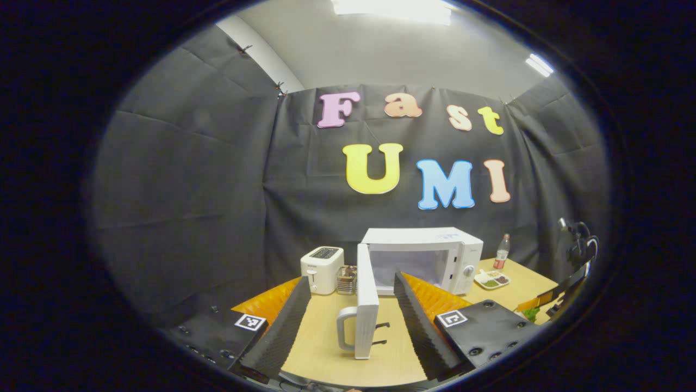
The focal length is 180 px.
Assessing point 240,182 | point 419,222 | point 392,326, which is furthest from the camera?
point 419,222

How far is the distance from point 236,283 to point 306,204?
2.201ft

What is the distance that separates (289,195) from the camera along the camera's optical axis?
1016mm

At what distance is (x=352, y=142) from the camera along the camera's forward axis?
1028 mm

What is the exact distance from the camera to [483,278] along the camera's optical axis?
53.9 centimetres

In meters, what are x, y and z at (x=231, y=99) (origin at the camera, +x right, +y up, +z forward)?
(-0.685, 0.659, 0.676)

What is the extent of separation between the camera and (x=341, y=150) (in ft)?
3.383

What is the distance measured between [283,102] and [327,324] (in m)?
1.544

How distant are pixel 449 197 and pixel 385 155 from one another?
47.9 cm

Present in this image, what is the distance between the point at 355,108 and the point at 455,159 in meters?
0.774

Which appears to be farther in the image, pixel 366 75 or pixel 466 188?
pixel 366 75

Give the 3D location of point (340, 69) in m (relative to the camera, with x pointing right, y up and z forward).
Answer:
(-0.138, 2.330, 2.042)

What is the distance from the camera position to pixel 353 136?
103.3 cm

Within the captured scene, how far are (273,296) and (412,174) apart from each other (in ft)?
3.240

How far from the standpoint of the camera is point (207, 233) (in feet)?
1.914

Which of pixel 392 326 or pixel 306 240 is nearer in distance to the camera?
pixel 392 326

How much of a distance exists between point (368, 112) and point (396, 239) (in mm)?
933

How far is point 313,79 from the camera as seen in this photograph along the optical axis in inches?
91.19

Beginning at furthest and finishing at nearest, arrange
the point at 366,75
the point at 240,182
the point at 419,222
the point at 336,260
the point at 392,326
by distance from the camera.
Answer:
1. the point at 366,75
2. the point at 419,222
3. the point at 240,182
4. the point at 336,260
5. the point at 392,326

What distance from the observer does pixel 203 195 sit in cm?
58.7

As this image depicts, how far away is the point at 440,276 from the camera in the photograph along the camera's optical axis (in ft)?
1.779

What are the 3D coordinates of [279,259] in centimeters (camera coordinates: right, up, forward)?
(-46.4, -46.1, 103.0)

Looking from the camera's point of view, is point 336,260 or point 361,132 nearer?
point 336,260
